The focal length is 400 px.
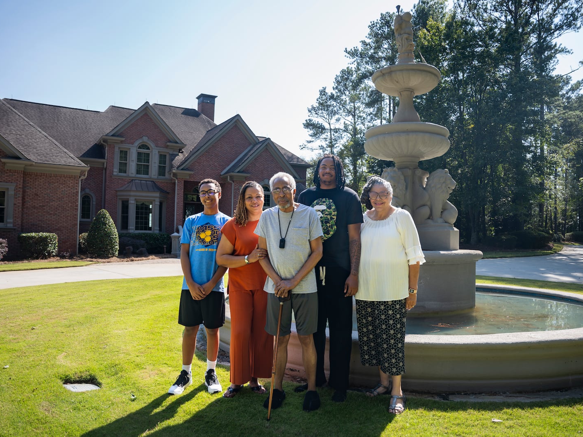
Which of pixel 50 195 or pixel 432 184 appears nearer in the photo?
pixel 432 184

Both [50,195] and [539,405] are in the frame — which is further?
[50,195]

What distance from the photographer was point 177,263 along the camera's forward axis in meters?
17.0

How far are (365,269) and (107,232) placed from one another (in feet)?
58.1

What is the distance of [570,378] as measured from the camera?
3.50m

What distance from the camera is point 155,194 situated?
23.6m

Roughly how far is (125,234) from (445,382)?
21.2 m

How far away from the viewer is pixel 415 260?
3300mm

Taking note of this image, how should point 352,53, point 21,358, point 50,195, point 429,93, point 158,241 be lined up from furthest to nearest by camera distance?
point 352,53
point 429,93
point 158,241
point 50,195
point 21,358

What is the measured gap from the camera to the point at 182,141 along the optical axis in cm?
2679

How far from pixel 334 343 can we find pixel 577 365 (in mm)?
2184

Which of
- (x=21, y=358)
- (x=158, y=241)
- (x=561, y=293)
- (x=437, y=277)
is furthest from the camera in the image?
(x=158, y=241)

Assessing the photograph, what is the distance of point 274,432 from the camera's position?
2876 millimetres

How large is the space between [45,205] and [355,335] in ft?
63.3

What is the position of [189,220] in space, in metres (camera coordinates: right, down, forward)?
(-0.97, 0.02, 3.85)

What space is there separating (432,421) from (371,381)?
75cm

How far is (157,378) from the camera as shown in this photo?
3929mm

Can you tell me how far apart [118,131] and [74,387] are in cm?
2177

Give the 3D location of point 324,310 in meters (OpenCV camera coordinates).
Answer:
(0.29, 0.81, 3.53)

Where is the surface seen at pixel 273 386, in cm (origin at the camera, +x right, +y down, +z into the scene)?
(-14, 130, 312)

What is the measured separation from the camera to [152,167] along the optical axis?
24314mm

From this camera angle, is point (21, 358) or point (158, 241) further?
point (158, 241)

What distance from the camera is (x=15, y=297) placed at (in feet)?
26.1
